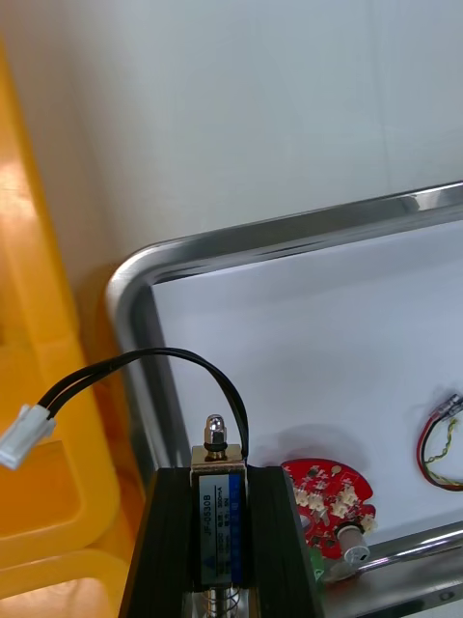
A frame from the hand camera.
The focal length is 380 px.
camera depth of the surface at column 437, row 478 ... 0.257 meters
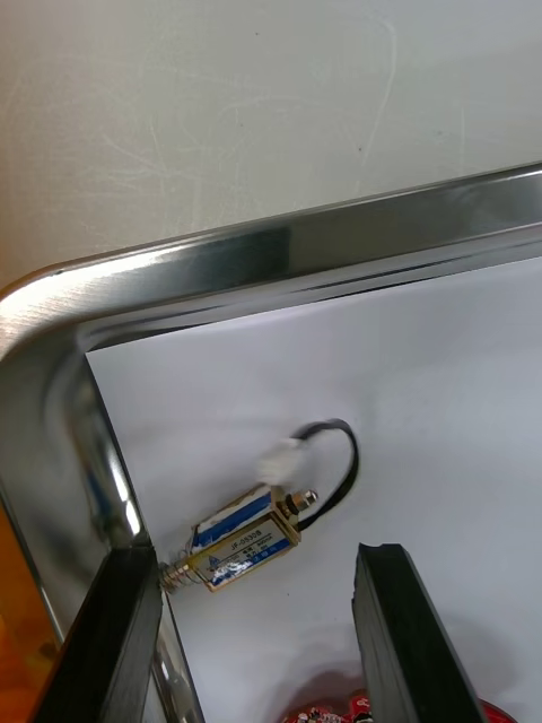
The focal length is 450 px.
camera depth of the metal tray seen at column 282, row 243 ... 0.087 meters
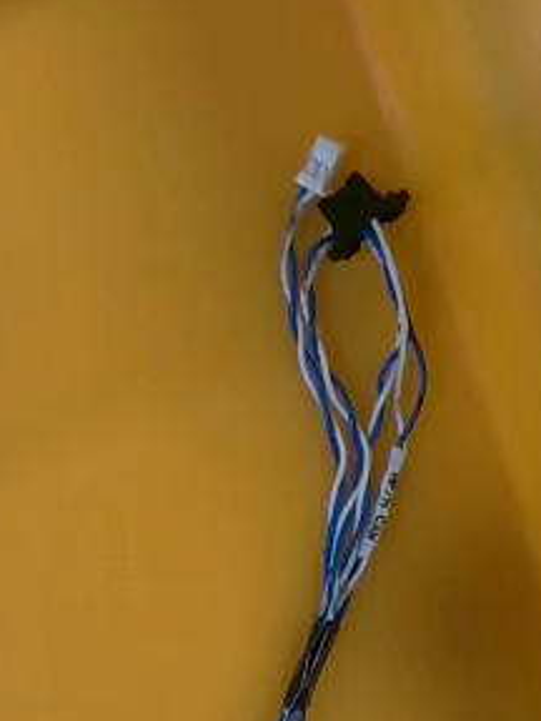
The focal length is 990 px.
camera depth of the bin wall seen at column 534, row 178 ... 0.133 meters
